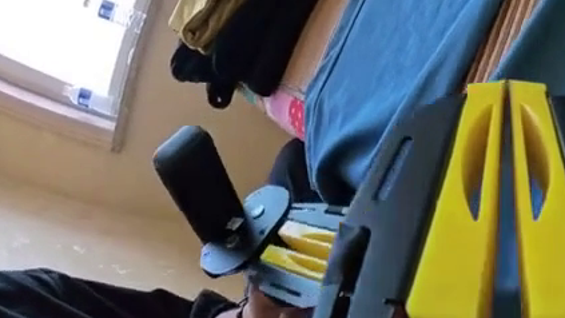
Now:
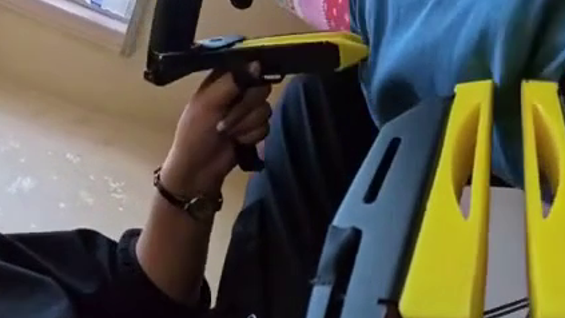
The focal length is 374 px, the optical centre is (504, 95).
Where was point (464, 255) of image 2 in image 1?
moved
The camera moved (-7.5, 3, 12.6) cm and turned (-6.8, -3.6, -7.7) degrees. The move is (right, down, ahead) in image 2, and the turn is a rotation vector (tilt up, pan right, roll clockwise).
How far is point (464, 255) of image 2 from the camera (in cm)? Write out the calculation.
In image 1: it moved, so can't triangulate
Estimated depth ≈ 6.8 cm
